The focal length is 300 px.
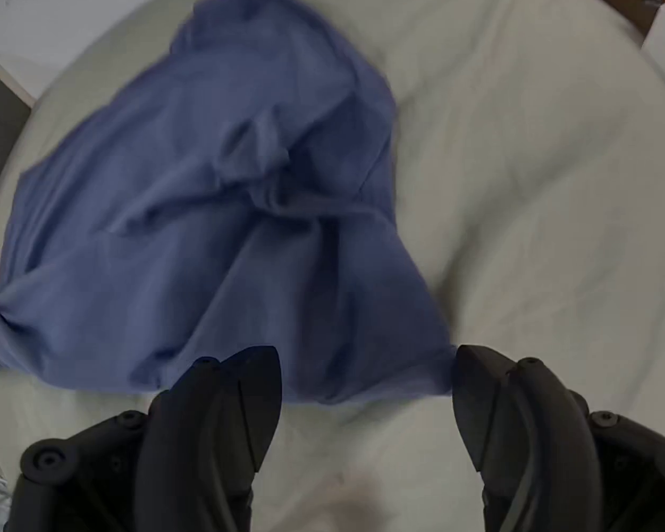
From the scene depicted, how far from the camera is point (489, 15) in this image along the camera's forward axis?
0.155 m

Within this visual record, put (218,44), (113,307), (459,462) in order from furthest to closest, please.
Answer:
(218,44)
(113,307)
(459,462)

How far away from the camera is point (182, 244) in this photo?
206mm

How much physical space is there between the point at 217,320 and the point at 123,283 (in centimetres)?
10.3

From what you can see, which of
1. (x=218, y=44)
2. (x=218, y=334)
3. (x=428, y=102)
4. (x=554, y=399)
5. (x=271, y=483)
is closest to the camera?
(x=554, y=399)

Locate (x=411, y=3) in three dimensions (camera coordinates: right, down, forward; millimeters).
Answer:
(60, -214, 177)

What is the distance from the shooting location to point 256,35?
24.1 cm

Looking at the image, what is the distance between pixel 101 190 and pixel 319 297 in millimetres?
249

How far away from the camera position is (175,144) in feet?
0.769

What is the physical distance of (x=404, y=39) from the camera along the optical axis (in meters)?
0.167

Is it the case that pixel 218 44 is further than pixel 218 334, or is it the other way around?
pixel 218 44

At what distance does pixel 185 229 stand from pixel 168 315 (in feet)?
0.209

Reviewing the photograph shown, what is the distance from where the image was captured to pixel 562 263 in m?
0.111

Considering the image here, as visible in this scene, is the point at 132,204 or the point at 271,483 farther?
the point at 132,204

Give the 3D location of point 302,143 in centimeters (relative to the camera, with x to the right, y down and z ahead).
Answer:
(-2.3, -8.6, 20.1)

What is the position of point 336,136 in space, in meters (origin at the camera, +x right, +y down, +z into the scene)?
(0.001, -0.090, 0.197)

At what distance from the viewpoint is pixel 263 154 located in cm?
20.3

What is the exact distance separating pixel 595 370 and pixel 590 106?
154 mm

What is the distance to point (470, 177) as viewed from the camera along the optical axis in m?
0.133

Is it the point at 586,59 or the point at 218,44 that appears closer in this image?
the point at 586,59

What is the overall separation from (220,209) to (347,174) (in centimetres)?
9.5

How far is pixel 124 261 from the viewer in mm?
218

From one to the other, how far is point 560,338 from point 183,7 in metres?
0.572
